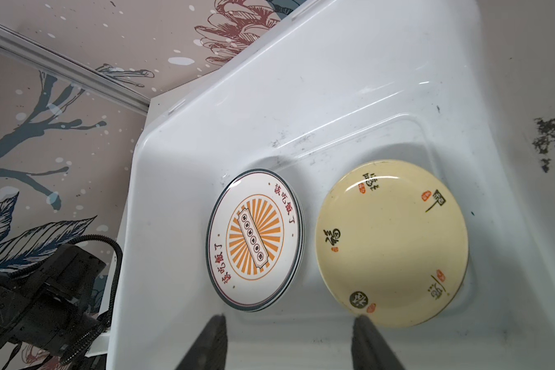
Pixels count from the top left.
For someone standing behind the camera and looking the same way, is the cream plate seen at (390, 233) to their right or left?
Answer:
right
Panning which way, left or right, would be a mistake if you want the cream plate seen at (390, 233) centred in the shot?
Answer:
left
